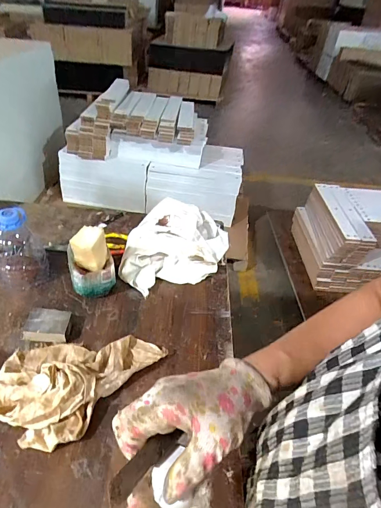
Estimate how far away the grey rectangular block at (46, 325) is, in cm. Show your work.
Opposite edges: (23, 327), (69, 327)
True span ≈ 7.9 cm
Span in the image = 69 − 23 = 46 px
Focal length ≈ 340 px
Distance = focal length × true span ÷ span in the image = 340 × 7.9 ÷ 46 = 58.4 cm
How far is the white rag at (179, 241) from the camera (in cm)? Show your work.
Opposite edges: (209, 214), (136, 289)
True span ≈ 22.1 cm
Span in the image = √((209 − 136)² + (289 − 214)²) = 105 px
Distance = focal length × true span ÷ span in the image = 340 × 22.1 ÷ 105 = 71.6 cm
